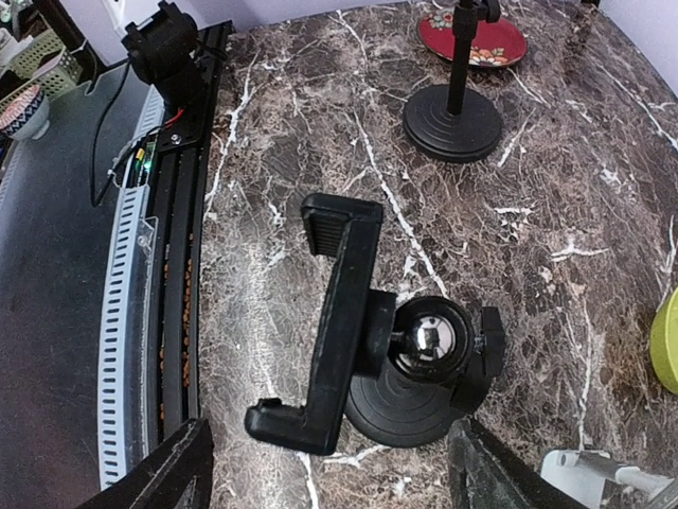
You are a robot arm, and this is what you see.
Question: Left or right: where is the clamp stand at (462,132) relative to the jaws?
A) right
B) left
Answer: A

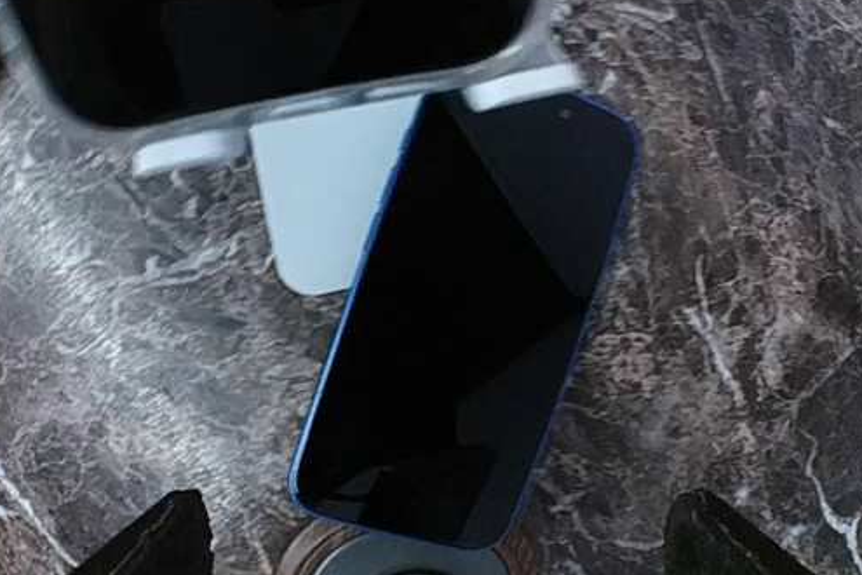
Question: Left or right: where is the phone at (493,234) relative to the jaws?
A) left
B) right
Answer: B

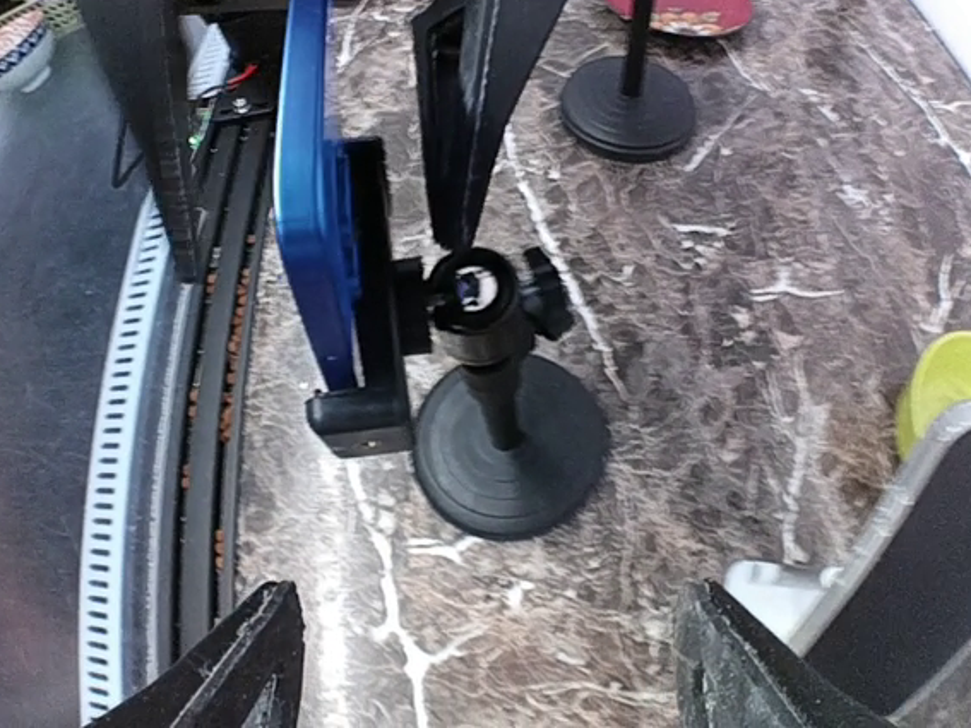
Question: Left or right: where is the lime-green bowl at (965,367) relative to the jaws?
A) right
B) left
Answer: A

